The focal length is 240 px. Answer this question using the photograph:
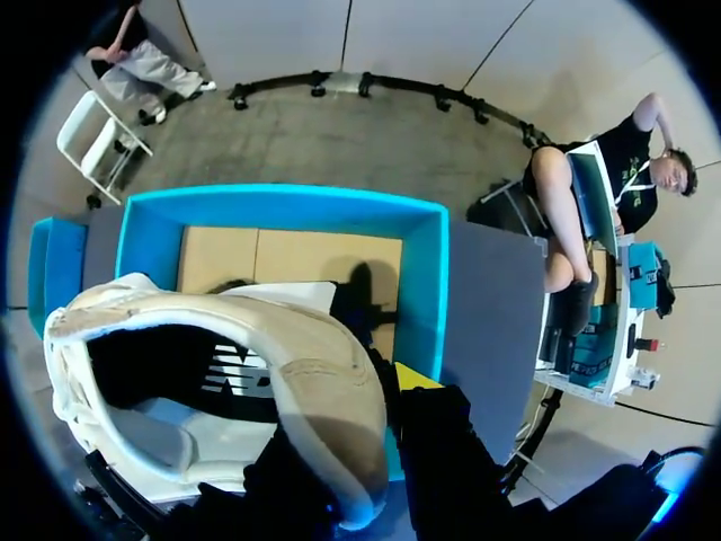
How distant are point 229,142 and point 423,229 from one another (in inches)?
54.11

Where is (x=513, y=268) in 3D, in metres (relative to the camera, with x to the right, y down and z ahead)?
(0.256, -0.016, 0.391)

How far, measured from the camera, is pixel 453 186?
1232 millimetres

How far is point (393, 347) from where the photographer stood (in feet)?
1.10

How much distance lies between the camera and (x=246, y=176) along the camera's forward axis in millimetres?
1022

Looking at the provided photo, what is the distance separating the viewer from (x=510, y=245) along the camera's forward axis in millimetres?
394

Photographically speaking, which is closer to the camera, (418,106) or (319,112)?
(319,112)

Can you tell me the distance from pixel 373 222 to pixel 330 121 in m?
1.22

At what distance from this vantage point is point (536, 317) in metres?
0.40

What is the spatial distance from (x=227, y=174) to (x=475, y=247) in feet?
4.13

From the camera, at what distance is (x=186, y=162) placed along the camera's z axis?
0.95 m

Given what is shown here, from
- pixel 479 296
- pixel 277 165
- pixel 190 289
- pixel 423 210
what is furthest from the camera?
pixel 277 165

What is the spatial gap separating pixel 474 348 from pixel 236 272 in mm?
399

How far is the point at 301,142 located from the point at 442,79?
1007 millimetres

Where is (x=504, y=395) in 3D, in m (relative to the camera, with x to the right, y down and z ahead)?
(0.251, 0.230, 0.374)

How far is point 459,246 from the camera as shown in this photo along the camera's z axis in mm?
372

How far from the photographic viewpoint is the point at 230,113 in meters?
1.01

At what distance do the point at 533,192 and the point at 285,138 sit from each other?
48.46 inches

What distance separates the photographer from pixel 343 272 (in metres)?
0.33

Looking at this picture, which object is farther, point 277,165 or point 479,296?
point 277,165

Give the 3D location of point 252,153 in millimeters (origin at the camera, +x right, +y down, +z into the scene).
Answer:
(-668, -670, 1035)

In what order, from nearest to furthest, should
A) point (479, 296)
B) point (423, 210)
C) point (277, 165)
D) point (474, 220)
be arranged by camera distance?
point (423, 210), point (479, 296), point (277, 165), point (474, 220)

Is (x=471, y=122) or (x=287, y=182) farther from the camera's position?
(x=471, y=122)
